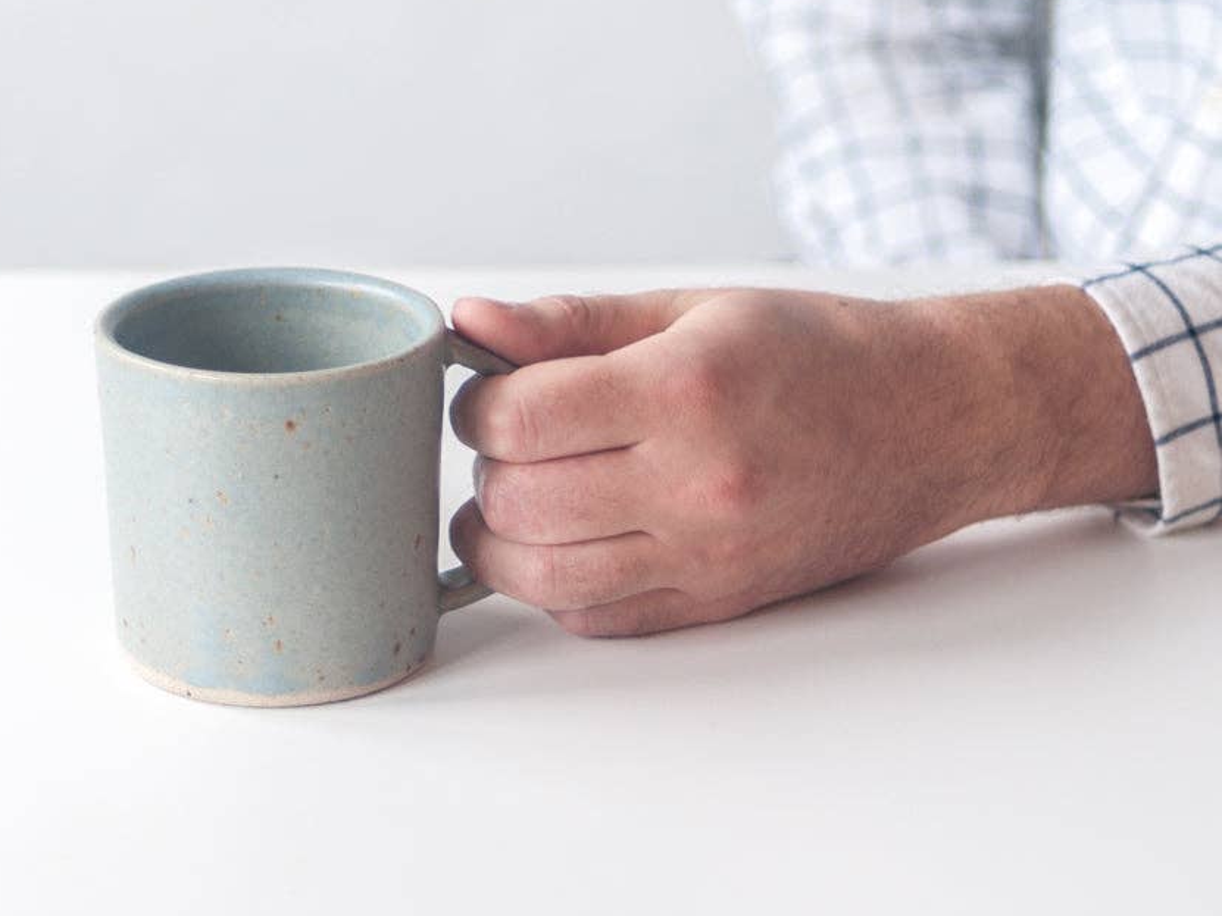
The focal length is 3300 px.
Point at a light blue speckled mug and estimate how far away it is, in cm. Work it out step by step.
Pixel: (278, 482)
Endpoints: (272, 272), (281, 703)
Size in the image = sqrt((281 - 272)^2 + (703 - 272)^2) = 431 px
True size: about 10.2 cm
Depth = focal length * true size / size in the image = 3300 * 10.2 / 431 = 78.1 cm
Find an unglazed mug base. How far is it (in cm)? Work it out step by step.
Pixel: (265, 697)
Endpoints: (128, 665), (415, 674)
Size in the image = sqrt((415 - 128)^2 + (674 - 665)^2) = 287 px
True size: about 6.9 cm
Depth = focal length * true size / size in the image = 3300 * 6.9 / 287 = 79.3 cm
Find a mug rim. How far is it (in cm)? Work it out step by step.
Pixel: (256, 280)
Endpoints: (93, 322), (443, 319)
Size in the image = sqrt((443 - 93)^2 + (322 - 319)^2) = 350 px
True size: about 8.7 cm
Depth = focal length * true size / size in the image = 3300 * 8.7 / 350 = 82.0 cm
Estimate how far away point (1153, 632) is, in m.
0.843
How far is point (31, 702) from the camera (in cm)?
79.6
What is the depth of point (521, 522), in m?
0.811
